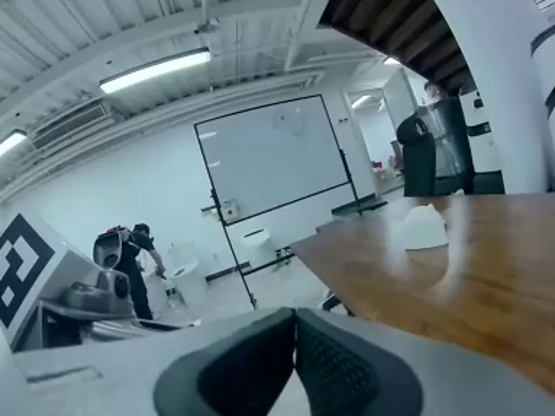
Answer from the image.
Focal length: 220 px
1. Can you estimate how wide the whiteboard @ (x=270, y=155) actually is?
My estimate is 1.17 metres.
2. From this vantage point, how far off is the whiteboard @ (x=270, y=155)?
I'd estimate 1.83 metres.
